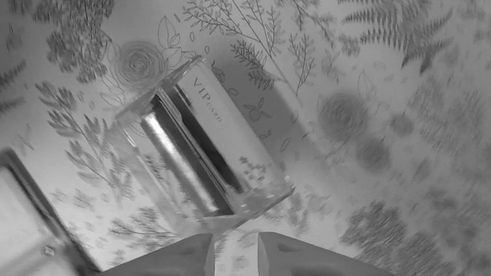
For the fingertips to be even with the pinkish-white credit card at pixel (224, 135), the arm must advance 111 mm.
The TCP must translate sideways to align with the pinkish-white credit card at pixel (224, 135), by 6 mm to the left.
